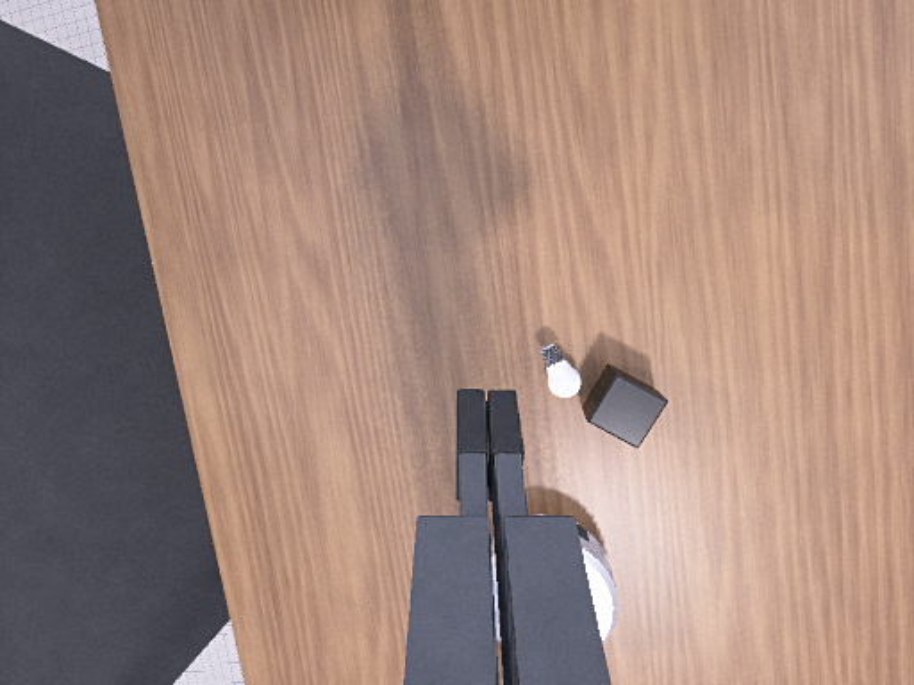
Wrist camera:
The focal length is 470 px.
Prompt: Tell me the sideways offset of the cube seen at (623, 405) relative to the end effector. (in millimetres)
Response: Right: 83 millimetres

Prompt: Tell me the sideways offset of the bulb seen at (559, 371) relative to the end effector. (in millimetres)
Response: Right: 51 millimetres

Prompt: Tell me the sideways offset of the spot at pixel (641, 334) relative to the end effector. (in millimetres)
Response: Right: 102 millimetres

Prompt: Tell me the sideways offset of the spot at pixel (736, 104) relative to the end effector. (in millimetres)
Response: Right: 144 millimetres

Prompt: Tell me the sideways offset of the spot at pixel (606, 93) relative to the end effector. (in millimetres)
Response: Right: 75 millimetres

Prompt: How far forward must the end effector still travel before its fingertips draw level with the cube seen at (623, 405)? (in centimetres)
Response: Approx. 6.8 centimetres

